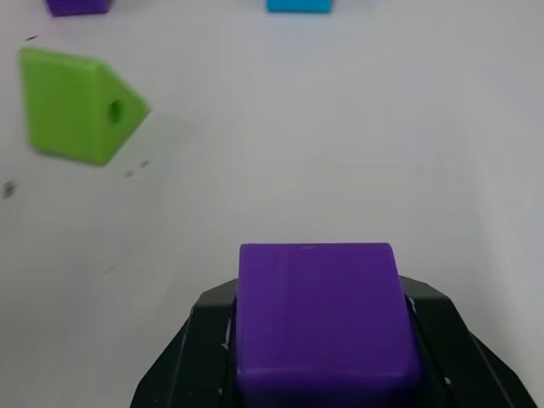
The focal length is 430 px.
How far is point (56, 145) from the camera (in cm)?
14.3
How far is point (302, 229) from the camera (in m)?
0.114
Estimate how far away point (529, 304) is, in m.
0.098
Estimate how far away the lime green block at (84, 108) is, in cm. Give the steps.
True size ≈ 3.8 cm
Edge pixels: (24, 96), (142, 120)
Apparent size = sqrt((142 - 24)^2 + (120 - 96)^2) = 120 px
Distance = focal length * true size / apparent size = 430 * 3.8 / 120 = 13.6 cm
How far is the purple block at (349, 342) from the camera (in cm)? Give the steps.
True size ≈ 2.8 cm
Edge pixels: (236, 343), (414, 342)
Apparent size = sqrt((414 - 236)^2 + (343 - 342)^2) = 178 px
Distance = focal length * true size / apparent size = 430 * 2.8 / 178 = 6.8 cm
